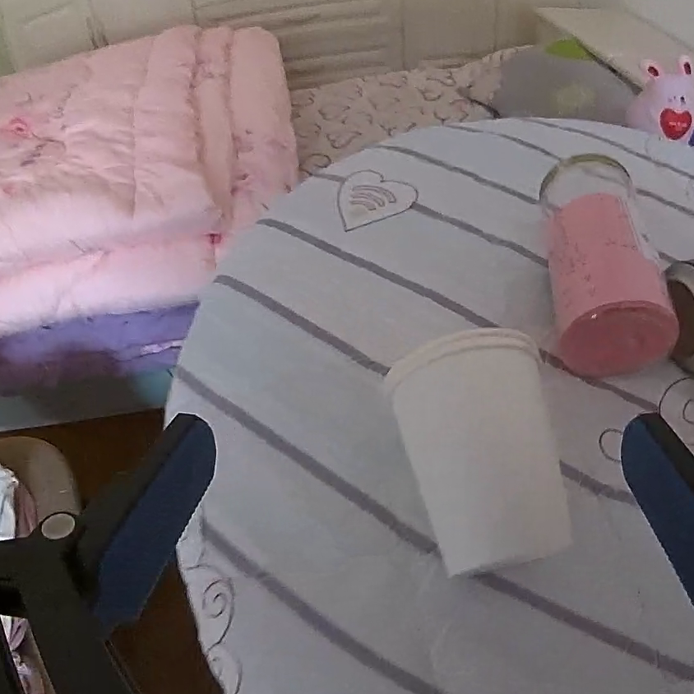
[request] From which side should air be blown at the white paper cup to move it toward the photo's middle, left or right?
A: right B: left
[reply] A
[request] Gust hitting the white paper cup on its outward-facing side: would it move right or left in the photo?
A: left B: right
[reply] A
